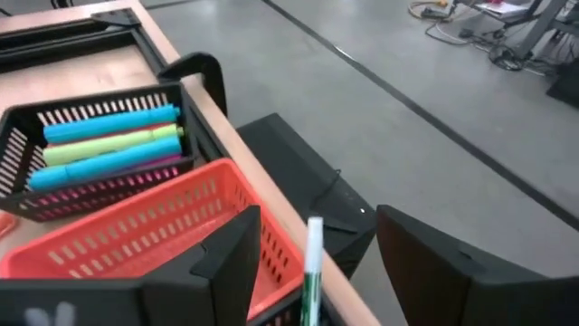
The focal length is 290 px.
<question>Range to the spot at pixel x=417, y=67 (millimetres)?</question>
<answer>2049 mm.</answer>
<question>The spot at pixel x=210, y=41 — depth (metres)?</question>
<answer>2.130 m.</answer>
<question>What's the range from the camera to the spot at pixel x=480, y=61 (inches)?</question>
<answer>84.3 in.</answer>
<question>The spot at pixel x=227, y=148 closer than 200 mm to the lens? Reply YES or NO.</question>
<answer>NO.</answer>
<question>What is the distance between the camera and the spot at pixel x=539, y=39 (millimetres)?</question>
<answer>2024 mm.</answer>
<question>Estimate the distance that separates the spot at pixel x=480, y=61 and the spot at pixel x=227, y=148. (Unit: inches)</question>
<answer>96.8 in.</answer>
